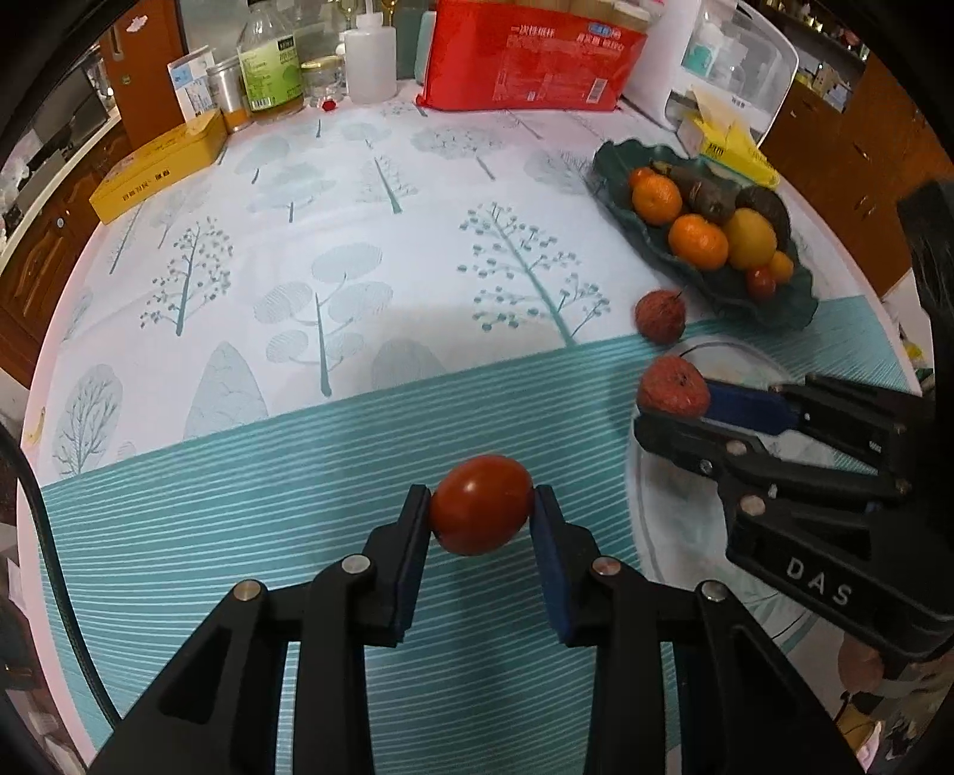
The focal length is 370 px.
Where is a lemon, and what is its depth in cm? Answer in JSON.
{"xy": [753, 243], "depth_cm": 19.9}
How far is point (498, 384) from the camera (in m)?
0.17
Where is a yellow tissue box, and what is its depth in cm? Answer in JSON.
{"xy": [733, 152], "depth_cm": 28.9}
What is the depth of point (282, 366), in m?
0.17
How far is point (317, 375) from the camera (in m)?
0.17
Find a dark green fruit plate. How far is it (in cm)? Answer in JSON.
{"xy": [723, 300], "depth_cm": 18.7}
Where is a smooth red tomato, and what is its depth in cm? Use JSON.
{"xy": [482, 504], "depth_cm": 10.1}
